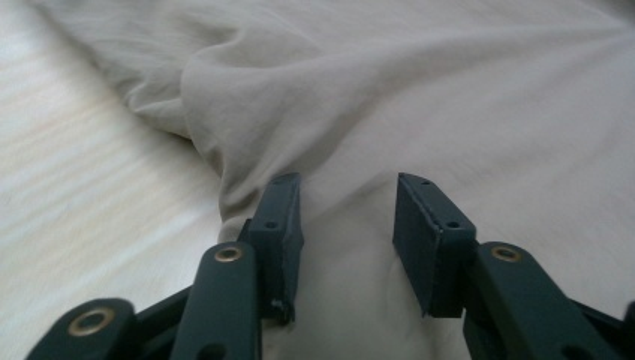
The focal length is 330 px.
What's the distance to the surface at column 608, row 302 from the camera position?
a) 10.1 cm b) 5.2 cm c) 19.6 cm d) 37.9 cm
a
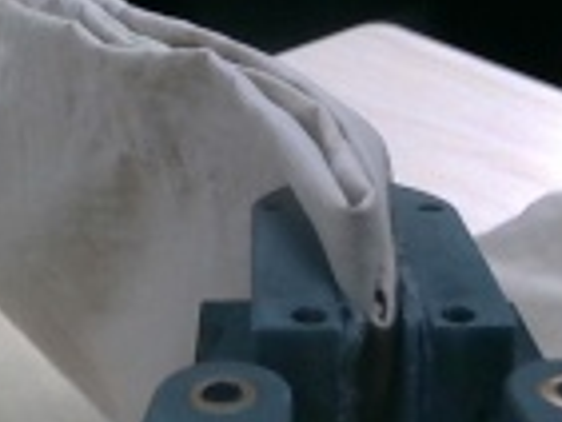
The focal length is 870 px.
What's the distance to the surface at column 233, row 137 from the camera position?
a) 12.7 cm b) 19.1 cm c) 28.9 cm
a
